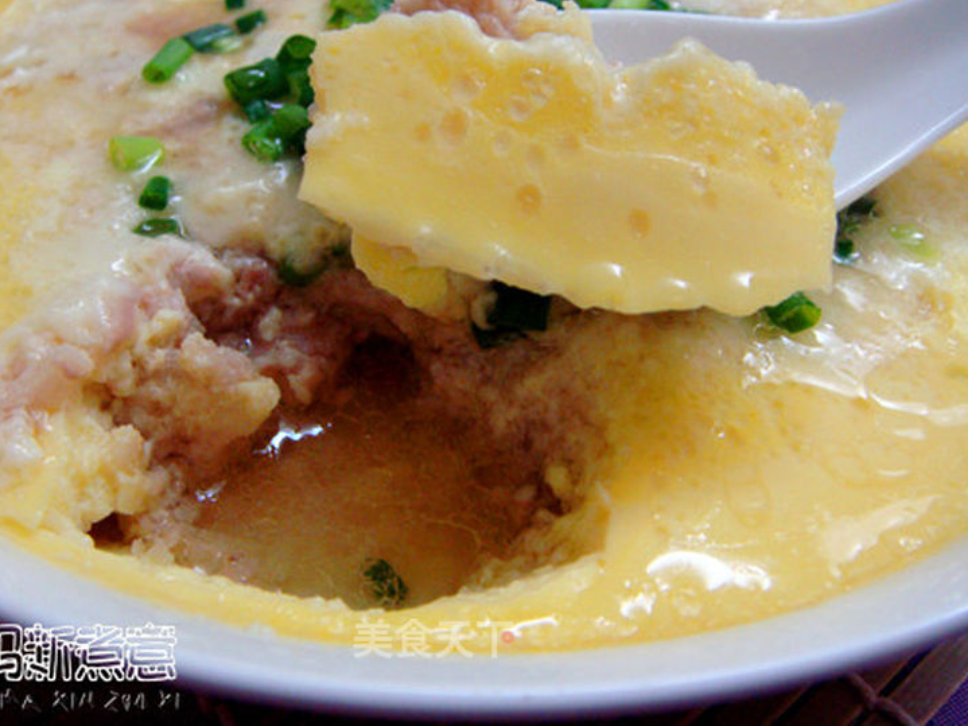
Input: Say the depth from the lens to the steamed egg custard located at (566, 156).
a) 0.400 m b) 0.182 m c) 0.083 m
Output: b
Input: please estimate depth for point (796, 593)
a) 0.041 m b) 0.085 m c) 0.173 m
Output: c
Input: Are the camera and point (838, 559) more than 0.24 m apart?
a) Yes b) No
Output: b
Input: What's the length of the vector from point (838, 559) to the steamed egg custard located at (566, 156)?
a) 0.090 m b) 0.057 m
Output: b
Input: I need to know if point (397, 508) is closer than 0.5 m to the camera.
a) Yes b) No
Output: a
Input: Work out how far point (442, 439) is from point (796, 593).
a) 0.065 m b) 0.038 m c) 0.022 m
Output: a
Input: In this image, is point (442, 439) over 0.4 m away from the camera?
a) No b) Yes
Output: a
